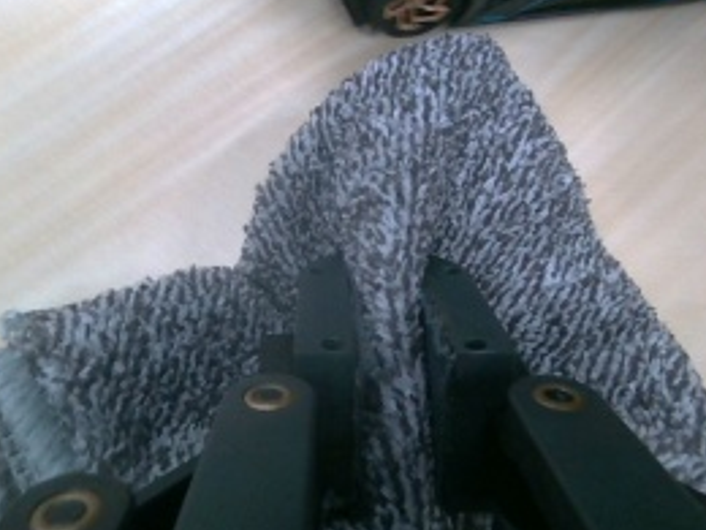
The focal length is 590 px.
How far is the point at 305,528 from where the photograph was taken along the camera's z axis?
0.051 metres

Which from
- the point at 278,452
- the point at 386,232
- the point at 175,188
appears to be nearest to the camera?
the point at 278,452

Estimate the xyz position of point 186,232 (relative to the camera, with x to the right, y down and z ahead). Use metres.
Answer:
(-0.039, -0.008, 0.134)

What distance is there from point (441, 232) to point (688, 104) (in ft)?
0.353

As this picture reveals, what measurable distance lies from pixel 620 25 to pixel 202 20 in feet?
0.372

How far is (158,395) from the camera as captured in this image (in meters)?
0.087

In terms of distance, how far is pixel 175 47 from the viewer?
14.9cm

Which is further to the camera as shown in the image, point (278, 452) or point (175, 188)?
point (175, 188)

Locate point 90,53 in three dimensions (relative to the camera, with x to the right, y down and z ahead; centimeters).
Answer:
(-6.7, -5.4, 14.6)

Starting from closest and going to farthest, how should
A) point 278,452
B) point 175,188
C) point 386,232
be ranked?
1. point 278,452
2. point 386,232
3. point 175,188

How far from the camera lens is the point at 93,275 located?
129 millimetres

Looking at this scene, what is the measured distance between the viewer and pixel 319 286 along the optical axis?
8.3cm

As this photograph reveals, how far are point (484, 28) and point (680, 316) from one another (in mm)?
88

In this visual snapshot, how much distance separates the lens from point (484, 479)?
0.074 m

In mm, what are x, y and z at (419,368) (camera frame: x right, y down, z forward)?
(9, 14, 78)

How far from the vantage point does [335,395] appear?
7.0 cm

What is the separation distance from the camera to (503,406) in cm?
7.1

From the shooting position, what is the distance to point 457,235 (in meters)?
0.091

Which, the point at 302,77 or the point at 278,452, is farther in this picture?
the point at 302,77

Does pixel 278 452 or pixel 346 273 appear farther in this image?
pixel 346 273

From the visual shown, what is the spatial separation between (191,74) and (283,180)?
0.066m
